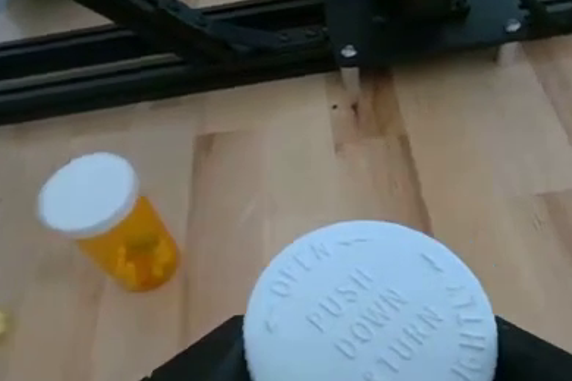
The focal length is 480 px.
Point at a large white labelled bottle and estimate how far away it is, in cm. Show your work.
Position in the image: (371, 352)
Edges: (248, 367), (495, 367)
Span in pixels = 495 - 248 = 247 px
True span ≈ 4.6 cm
Distance from the camera = focal length * true span / span in pixels = 480 * 4.6 / 247 = 8.9 cm
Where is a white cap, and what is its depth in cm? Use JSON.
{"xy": [110, 222], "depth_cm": 20.9}
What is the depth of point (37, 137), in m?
0.340
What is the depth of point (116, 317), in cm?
25.5
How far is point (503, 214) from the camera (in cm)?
26.0
